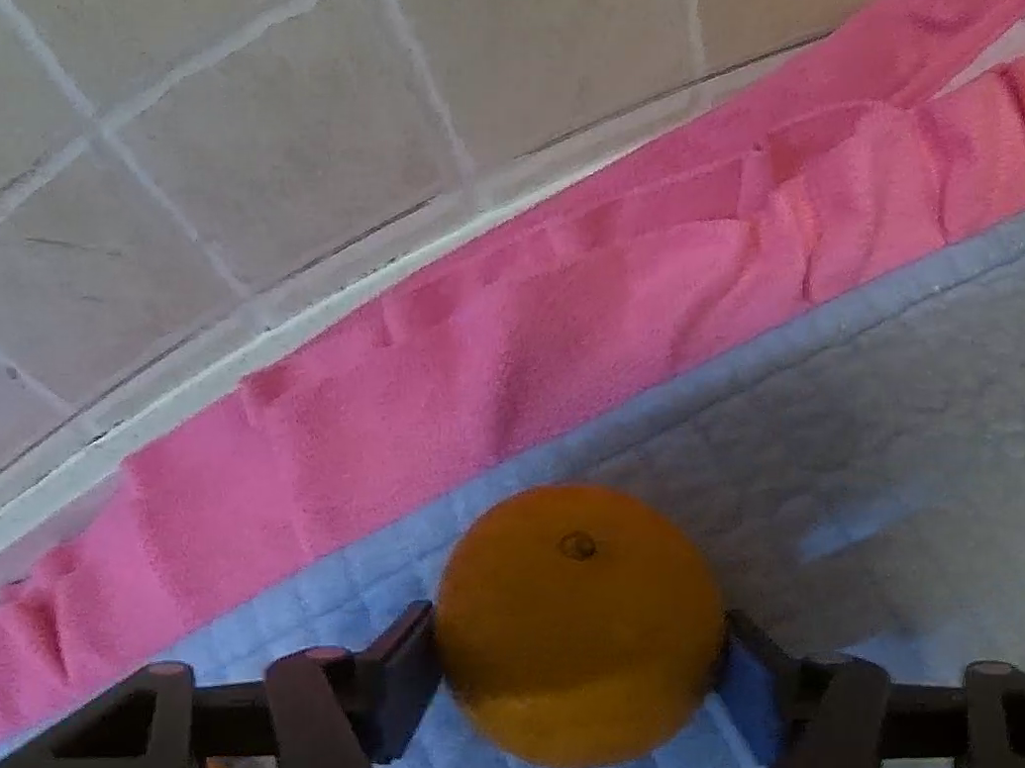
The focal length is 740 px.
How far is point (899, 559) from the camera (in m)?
0.156
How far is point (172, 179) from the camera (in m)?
0.157
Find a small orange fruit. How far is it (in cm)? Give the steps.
Pixel: (579, 617)
Edge pixels: (436, 627), (722, 627)
Size in pixels = 722 - 436 = 286 px
True size ~ 4.8 cm
Depth = focal length * true size / size in pixels = 740 * 4.8 / 286 = 12.4 cm
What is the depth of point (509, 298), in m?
0.183
